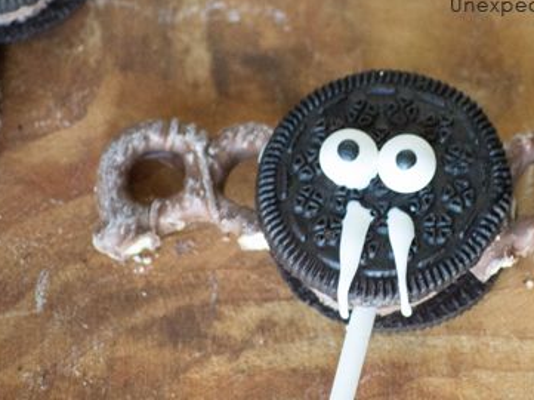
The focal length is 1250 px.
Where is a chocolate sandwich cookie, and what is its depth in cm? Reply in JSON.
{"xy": [383, 199], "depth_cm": 21.8}
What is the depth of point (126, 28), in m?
0.26
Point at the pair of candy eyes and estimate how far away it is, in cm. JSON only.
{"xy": [372, 160], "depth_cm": 21.7}
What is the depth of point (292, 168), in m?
0.22
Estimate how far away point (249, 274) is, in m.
0.25
